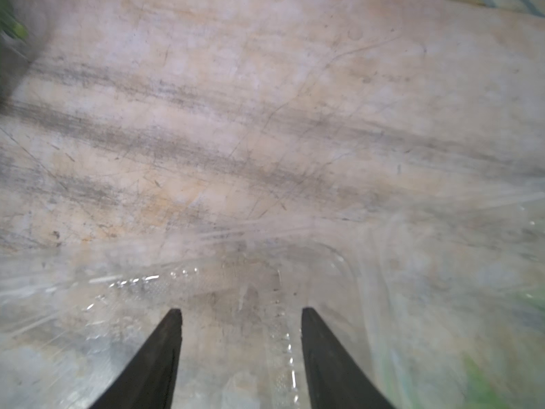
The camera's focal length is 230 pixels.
Q1. Want the container located at (441, 291) closer to the image centre? Push it from which side, left or right?
A1. Right

Q2. If someone accidentally deleted half the image and the part of the container located at (441, 291) vanished, which half went, left or right?
A2. Right

